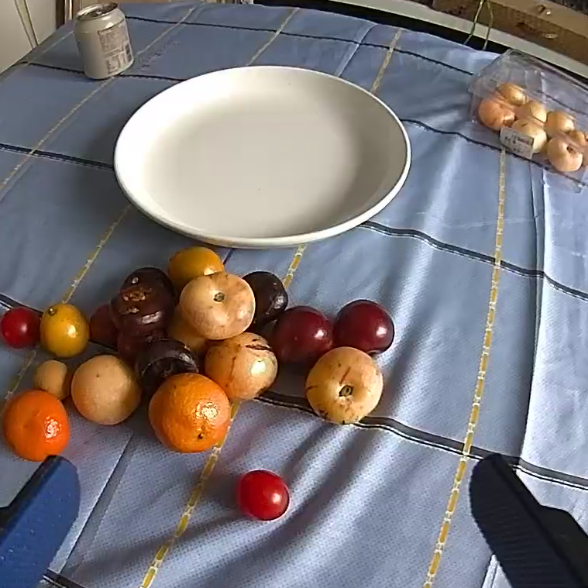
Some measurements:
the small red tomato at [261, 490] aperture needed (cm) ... 2.9
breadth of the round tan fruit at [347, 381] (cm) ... 4.6
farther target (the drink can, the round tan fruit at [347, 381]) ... drink can
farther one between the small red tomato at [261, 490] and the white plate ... white plate
